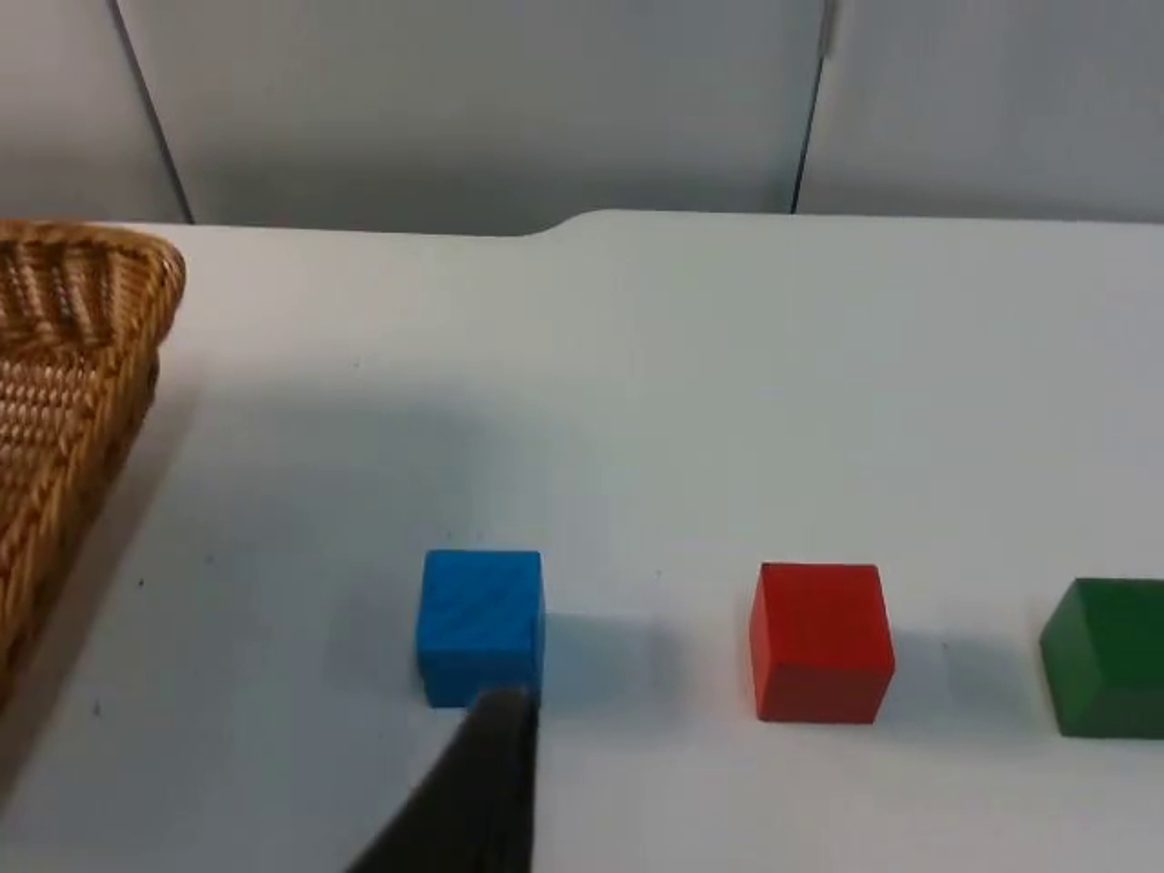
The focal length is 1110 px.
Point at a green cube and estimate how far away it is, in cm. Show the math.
Pixel: (1115, 655)
Opposite edges: (1101, 579), (1101, 737)
Size in the image = 737 - 579 = 158 px
True size ≈ 6.3 cm
Distance = focal length × true size / size in the image = 1110 × 6.3 / 158 = 44.3 cm
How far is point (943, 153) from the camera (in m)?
0.65
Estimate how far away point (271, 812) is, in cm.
42.9
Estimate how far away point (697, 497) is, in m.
0.53
